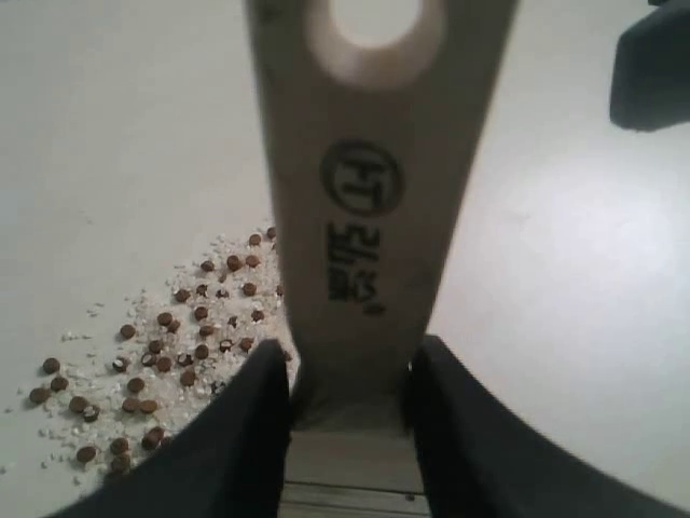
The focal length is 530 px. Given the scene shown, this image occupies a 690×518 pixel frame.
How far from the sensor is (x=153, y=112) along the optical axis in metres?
0.425

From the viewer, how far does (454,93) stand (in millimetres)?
64

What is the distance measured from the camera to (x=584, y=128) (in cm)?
47.2

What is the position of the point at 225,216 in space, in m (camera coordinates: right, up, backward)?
(-0.080, 0.013, -0.362)

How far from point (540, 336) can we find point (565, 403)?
0.137ft

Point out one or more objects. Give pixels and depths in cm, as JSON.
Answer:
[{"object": "paint brush", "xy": [367, 216], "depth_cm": 7.5}]

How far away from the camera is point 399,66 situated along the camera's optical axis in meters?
0.062

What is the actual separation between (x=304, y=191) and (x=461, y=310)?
27.8cm

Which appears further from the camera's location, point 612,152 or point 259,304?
point 612,152

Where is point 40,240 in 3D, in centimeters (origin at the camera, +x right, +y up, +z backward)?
(-18.8, -0.3, -33.3)

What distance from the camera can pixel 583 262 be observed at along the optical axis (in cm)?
37.0

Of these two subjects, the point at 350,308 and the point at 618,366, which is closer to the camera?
the point at 350,308

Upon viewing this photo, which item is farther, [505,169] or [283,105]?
[505,169]

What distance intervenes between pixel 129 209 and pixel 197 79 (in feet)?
0.517

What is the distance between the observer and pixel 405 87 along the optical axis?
6.3 centimetres

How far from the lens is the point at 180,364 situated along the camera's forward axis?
28.7cm

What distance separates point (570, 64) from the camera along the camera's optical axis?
54.3 cm

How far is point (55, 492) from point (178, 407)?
62 mm
